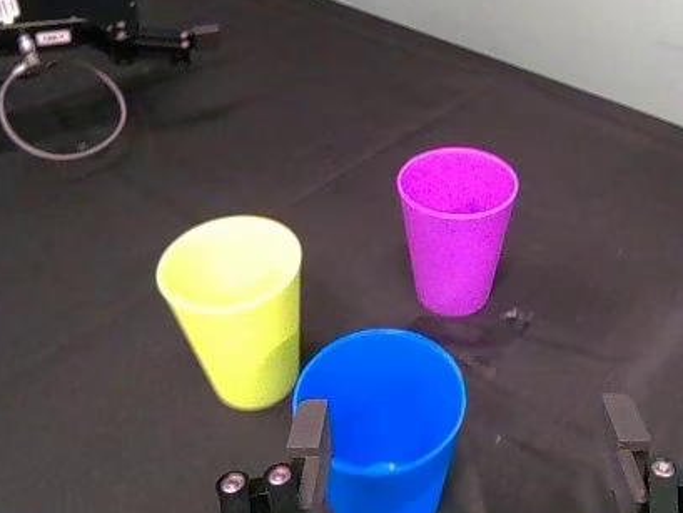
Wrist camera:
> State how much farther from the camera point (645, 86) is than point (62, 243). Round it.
34 cm
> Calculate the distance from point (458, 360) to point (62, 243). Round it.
27 cm
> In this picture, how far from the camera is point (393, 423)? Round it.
30 cm
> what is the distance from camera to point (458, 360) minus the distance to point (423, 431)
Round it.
7 cm
